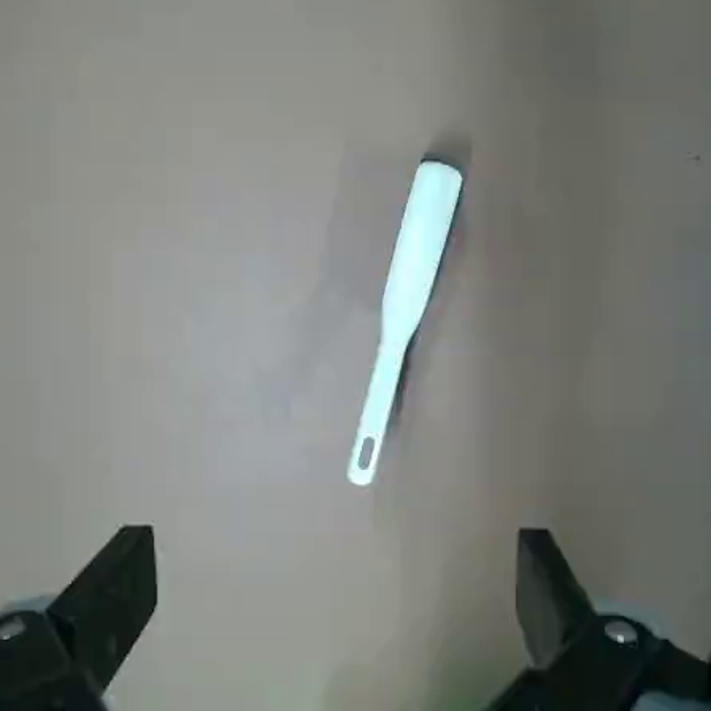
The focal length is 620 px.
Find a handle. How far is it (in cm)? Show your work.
Pixel: (386, 376)
Opposite edges: (357, 485), (393, 345)
Size in pixels = sqrt((393 - 357)^2 + (485 - 345)^2) = 145 px
Actual size: about 12.2 cm
Depth = focal length * actual size / size in pixels = 620 * 12.2 / 145 = 52.2 cm
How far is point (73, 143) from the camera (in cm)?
55.2
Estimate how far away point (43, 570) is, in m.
0.645
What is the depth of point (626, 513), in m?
0.610
